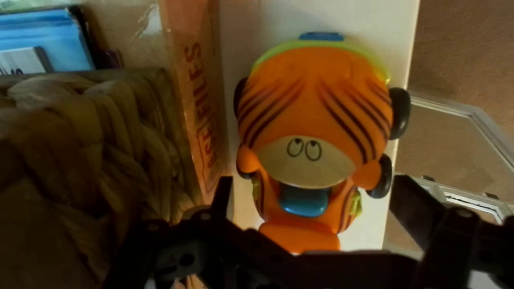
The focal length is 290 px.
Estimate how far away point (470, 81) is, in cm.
110.1
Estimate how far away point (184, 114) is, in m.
0.155
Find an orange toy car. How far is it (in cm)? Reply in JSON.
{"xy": [318, 109], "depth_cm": 13.3}
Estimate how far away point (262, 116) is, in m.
0.141
